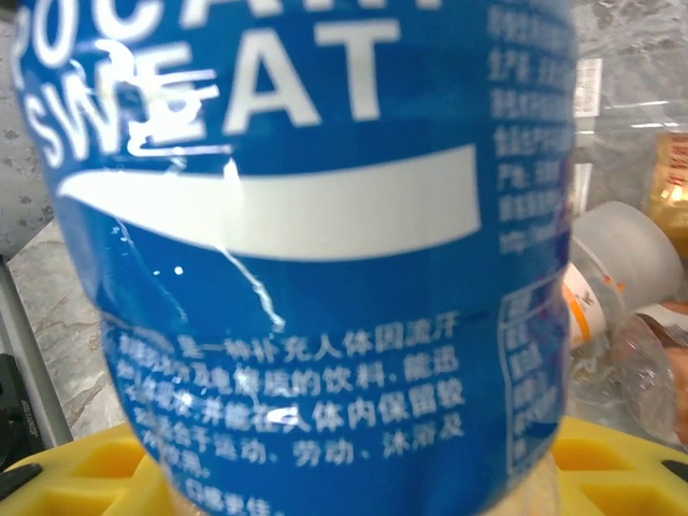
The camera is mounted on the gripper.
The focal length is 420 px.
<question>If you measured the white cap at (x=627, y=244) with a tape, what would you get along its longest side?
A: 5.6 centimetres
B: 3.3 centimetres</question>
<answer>A</answer>
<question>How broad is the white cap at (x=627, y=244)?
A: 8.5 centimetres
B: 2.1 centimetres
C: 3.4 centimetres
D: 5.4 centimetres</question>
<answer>C</answer>
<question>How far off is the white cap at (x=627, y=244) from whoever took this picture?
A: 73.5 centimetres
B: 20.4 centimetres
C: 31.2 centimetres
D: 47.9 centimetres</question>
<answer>B</answer>
